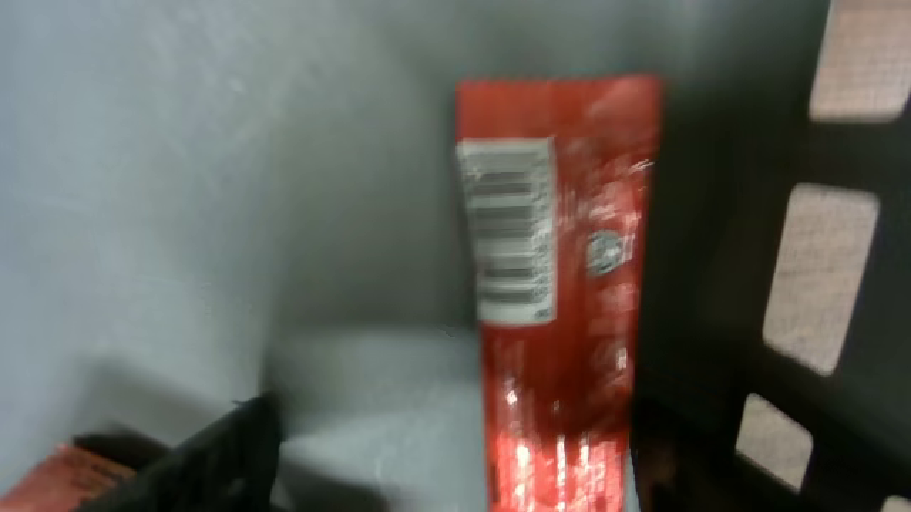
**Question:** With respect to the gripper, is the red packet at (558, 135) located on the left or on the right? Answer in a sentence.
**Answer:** The red packet at (558, 135) is positioned to the gripper's right.

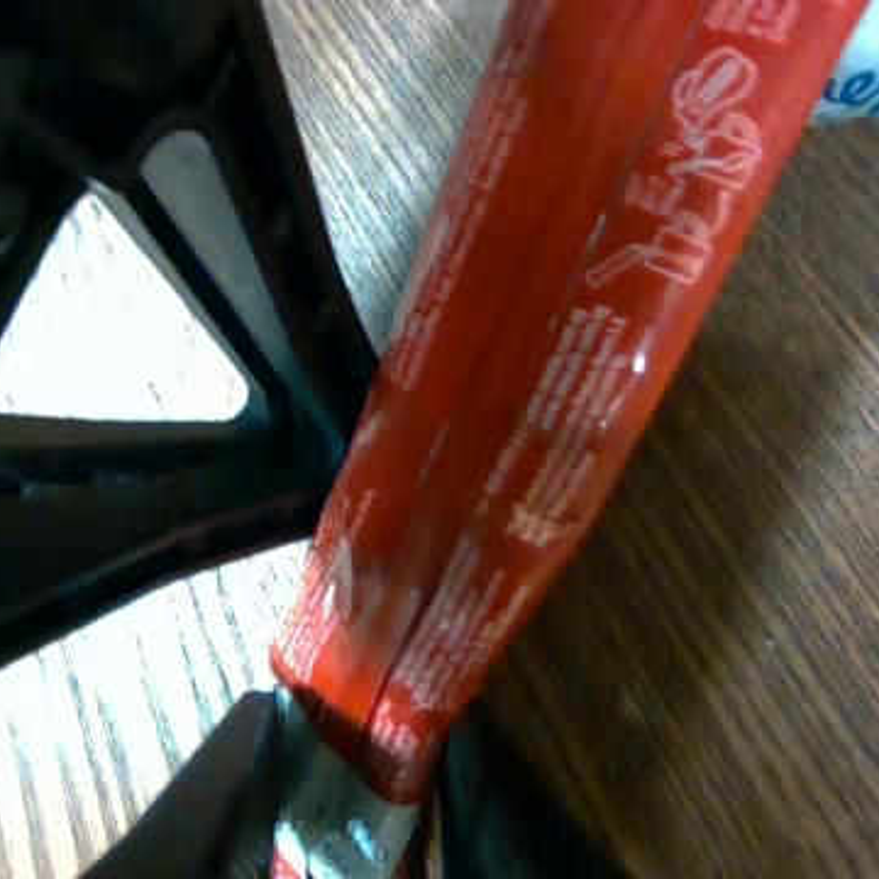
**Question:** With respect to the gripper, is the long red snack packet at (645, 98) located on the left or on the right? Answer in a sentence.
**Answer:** The long red snack packet is positioned to the gripper's right.

